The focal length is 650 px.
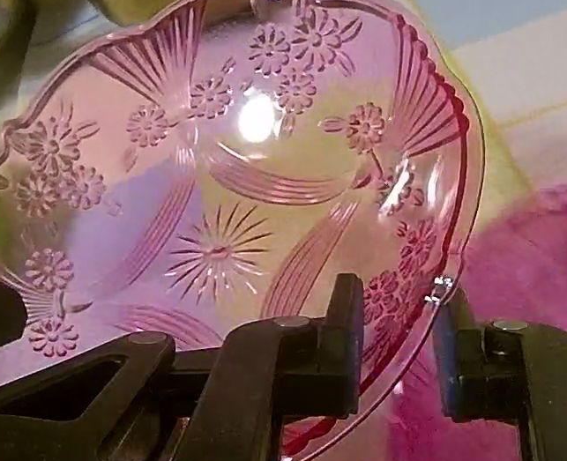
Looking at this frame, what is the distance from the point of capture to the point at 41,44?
0.607 m

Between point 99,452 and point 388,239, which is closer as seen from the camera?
point 99,452

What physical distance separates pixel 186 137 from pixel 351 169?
0.062 meters

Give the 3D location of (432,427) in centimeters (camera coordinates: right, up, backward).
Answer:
(5.5, -7.8, -24.6)

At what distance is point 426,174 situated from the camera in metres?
0.161

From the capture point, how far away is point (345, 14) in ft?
0.624

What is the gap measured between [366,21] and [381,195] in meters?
0.052

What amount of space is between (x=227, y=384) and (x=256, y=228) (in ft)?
0.413

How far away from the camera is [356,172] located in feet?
0.612

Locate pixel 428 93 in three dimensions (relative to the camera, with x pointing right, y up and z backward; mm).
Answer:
(37, 35, -165)

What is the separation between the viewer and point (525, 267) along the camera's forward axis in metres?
0.266

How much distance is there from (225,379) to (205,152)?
5.59 inches

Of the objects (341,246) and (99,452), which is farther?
(341,246)

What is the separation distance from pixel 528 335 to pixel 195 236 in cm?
14.0

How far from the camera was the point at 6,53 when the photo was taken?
59.1 cm

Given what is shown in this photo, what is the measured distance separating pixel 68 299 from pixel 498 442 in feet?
0.572

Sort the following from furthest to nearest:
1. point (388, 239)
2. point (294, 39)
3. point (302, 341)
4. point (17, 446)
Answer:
1. point (294, 39)
2. point (388, 239)
3. point (302, 341)
4. point (17, 446)

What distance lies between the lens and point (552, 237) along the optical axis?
0.862 ft

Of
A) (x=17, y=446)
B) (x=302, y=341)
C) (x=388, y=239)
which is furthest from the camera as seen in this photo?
(x=388, y=239)

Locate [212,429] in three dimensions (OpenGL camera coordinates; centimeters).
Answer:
(-0.8, -2.2, -7.2)

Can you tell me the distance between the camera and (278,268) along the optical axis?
0.652ft

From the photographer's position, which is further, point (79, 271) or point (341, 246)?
point (79, 271)

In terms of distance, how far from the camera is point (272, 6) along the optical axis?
0.204 metres
